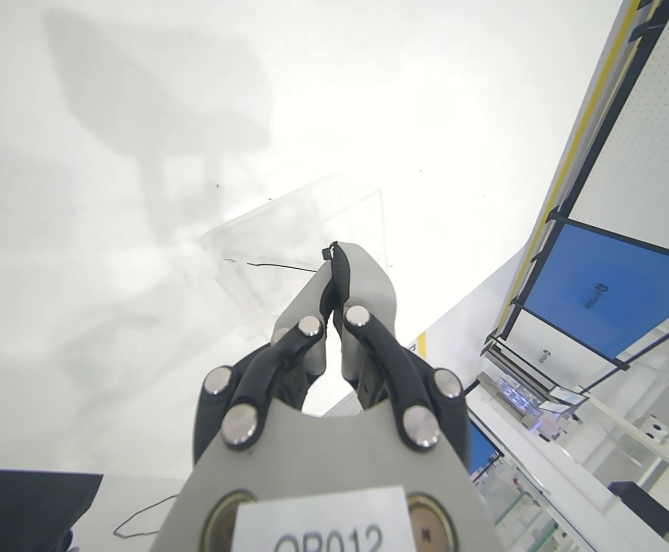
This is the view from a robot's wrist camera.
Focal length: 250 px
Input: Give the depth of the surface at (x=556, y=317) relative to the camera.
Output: 2531 millimetres
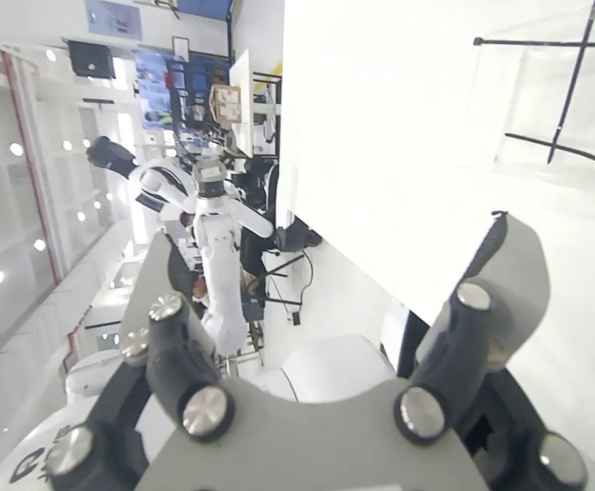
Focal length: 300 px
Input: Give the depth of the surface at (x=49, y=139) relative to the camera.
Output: 5377 millimetres
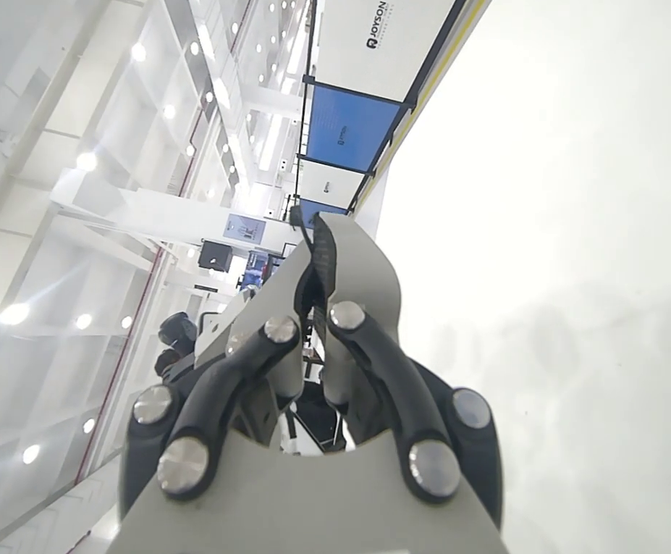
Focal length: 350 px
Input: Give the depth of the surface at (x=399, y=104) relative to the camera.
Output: 2936 millimetres
